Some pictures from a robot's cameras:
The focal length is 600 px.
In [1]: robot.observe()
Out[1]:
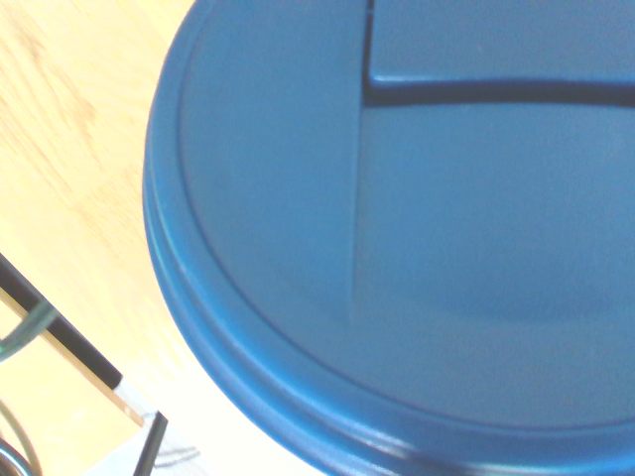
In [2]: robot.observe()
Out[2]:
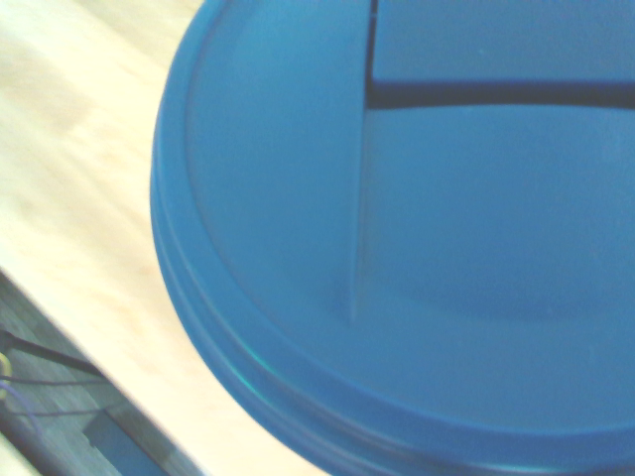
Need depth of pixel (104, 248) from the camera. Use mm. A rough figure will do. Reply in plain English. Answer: From where the picture was taken, pixel (104, 248) is about 454 mm away.
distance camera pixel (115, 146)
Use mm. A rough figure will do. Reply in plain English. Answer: The distance between the lens and pixel (115, 146) is 480 mm.
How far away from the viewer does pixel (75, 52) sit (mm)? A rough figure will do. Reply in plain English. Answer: Pixel (75, 52) lies at roughly 510 mm from the camera.
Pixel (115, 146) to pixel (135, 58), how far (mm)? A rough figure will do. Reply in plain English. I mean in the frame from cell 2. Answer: Measured in 3D, the distance from pixel (115, 146) to pixel (135, 58) is 79 mm.
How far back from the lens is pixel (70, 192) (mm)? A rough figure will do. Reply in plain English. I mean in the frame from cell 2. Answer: The range from the camera to pixel (70, 192) is 473 mm.
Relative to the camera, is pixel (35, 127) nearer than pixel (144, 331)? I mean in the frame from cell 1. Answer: yes
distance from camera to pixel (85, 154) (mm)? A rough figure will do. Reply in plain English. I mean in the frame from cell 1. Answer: Relative to the camera, pixel (85, 154) sits at a depth of 313 mm.
